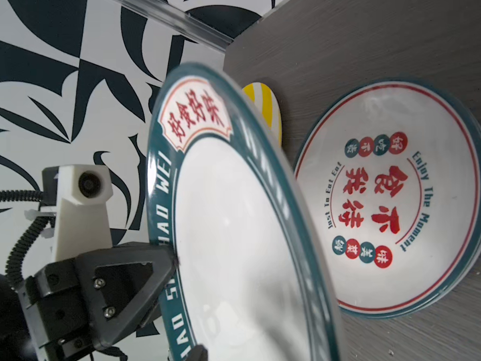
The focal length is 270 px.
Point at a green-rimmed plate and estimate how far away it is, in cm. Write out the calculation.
Pixel: (394, 171)
Edge pixels: (366, 85), (438, 298)
Size in pixels = √((438 − 366)² + (298 − 85)²) = 225 px
Physical size ≈ 18.5 cm
Depth = focal length × physical size / size in pixels = 270 × 18.5 / 225 = 22.2 cm
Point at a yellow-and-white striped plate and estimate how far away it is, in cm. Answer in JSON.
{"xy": [257, 91], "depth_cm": 48.2}
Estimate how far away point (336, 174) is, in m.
0.297
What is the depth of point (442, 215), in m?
0.205
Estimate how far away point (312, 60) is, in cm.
38.8
